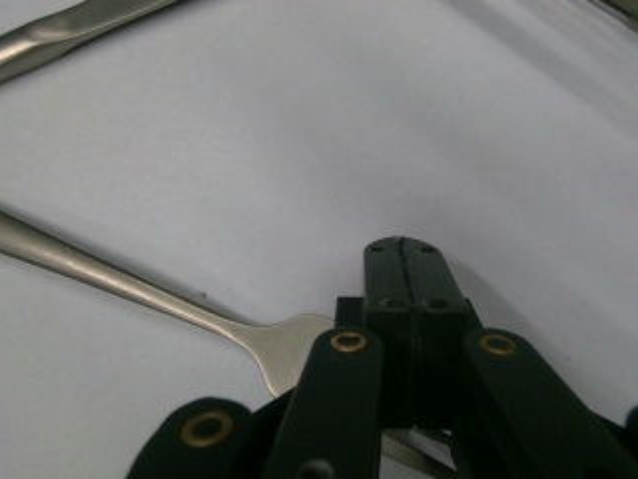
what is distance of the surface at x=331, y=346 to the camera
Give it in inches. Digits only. 3
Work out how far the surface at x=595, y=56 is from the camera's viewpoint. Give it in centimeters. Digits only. 12
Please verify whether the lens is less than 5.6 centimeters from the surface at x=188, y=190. no
